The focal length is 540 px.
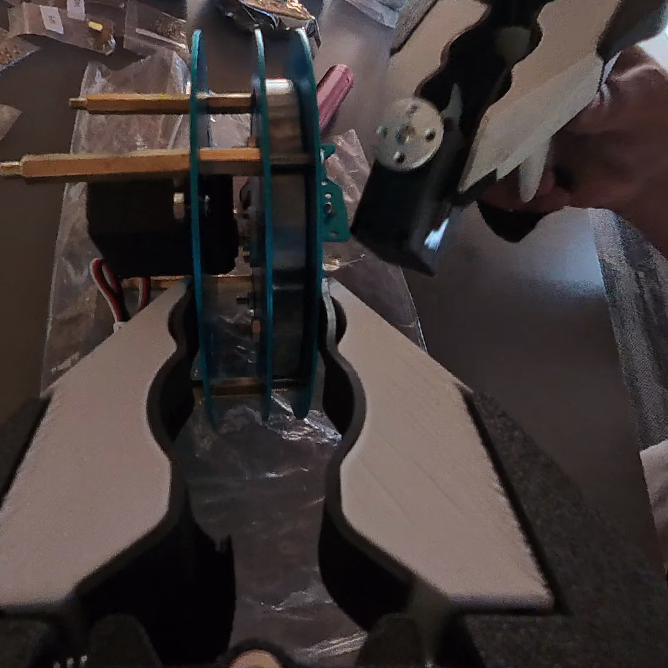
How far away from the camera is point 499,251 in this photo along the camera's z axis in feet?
1.154

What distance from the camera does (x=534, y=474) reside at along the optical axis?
83 mm

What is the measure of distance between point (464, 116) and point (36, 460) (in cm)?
21.5

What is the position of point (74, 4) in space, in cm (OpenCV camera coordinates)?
(-16.3, -20.5, 31.5)

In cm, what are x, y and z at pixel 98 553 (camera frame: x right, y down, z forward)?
(-3.0, 2.7, 6.4)

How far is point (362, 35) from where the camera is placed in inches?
18.05

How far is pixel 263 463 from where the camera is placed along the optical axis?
0.200 meters

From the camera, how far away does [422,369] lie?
0.337ft

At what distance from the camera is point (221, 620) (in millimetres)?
164

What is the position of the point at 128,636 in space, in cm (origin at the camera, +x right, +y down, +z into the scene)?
(-2.3, 3.3, 5.6)

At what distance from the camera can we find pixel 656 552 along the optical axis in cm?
26.0

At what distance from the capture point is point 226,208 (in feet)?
0.433

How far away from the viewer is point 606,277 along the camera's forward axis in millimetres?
1977
